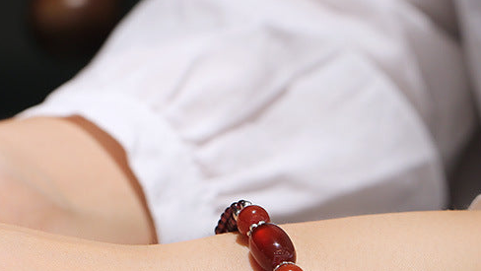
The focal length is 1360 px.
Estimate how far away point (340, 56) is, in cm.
49.8
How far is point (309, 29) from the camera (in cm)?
49.9
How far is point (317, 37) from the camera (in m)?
0.50
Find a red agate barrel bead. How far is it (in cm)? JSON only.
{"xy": [271, 246], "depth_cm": 37.5}
